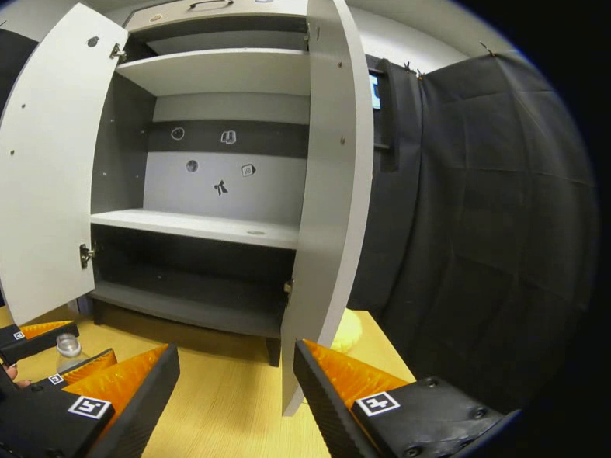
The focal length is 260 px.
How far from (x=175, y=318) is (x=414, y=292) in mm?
996

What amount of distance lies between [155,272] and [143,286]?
0.114 meters

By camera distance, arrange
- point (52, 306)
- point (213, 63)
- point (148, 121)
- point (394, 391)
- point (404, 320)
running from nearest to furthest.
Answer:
point (394, 391) → point (52, 306) → point (213, 63) → point (148, 121) → point (404, 320)

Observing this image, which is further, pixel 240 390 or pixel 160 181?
pixel 160 181

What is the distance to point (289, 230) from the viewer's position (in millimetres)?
574

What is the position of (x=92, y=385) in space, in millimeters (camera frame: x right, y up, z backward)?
(-85, -81, -57)

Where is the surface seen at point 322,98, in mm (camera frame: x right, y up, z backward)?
(38, 210, -315)

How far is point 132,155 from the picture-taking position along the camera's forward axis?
534 mm

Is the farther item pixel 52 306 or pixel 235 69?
pixel 235 69

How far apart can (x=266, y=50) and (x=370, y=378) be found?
60.3 centimetres

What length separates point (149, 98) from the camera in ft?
1.798

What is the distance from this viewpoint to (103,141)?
400 mm

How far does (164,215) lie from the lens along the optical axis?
541 mm

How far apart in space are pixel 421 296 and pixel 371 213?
0.483 metres

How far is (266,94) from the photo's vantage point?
2.074ft

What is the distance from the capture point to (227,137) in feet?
2.091

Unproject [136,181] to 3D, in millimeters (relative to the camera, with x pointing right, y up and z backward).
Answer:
(-471, 164, -580)

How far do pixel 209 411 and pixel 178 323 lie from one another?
0.357 meters

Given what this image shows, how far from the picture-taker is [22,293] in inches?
7.93

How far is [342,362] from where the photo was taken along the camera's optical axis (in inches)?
4.55

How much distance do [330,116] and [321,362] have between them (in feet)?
0.915

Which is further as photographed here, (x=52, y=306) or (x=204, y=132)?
(x=204, y=132)

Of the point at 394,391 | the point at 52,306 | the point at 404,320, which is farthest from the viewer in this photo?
the point at 404,320
